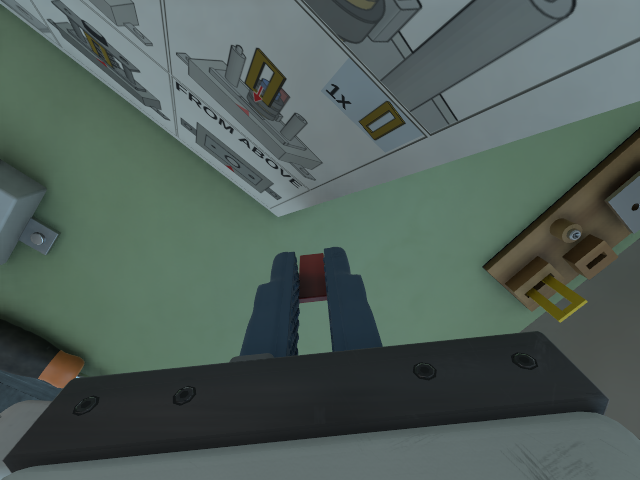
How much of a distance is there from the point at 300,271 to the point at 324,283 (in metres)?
0.02

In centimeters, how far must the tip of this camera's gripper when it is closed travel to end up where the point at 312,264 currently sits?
1.3

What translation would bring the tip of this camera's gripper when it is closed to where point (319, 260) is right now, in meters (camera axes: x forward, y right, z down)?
(0.017, 0.004, -0.002)

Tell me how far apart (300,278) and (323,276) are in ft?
0.04

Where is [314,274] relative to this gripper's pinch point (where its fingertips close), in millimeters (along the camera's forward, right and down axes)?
(3, 2, 4)

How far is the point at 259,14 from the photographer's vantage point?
0.08 m

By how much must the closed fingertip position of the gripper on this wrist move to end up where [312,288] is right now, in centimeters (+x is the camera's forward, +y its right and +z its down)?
(-0.9, 0.1, 0.9)

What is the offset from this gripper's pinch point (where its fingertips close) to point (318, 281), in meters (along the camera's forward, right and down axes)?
(-0.004, 0.004, 0.007)

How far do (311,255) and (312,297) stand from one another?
0.04 metres

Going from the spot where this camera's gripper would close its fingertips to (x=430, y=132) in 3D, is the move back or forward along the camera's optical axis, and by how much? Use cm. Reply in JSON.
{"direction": "back", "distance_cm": 8.2}

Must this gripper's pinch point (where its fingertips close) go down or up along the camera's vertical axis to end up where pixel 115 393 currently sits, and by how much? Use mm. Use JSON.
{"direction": "down", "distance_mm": 20}

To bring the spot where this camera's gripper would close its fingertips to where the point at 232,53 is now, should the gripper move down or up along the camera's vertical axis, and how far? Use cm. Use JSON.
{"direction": "up", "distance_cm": 7.2}

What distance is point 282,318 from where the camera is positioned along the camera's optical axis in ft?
0.36

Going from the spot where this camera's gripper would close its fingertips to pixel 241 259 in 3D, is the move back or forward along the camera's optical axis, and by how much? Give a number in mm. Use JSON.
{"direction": "forward", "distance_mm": 110}

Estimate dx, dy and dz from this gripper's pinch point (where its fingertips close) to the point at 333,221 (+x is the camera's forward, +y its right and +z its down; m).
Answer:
(0.101, 0.015, -0.029)

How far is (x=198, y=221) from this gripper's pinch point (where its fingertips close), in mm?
136

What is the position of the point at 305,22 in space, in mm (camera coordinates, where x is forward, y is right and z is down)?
(74, -3, -50)

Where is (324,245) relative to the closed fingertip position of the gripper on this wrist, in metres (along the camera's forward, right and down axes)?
(0.109, 0.008, -0.009)

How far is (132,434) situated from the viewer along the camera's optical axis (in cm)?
6.0

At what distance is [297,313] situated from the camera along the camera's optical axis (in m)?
0.13
